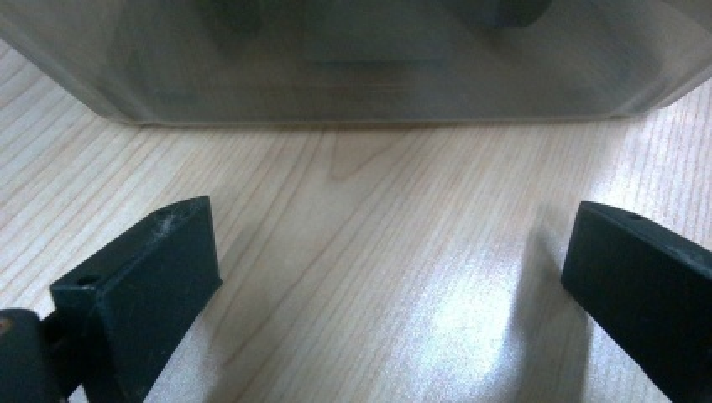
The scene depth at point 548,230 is 103 millimeters.
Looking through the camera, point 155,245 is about 64 millimeters away.
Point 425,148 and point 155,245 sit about 80 millimeters from each other.
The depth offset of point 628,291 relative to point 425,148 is -45 millimeters.
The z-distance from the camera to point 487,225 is 103 millimeters.
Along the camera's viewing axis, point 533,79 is 87 millimeters out.
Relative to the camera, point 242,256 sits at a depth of 99 millimeters.
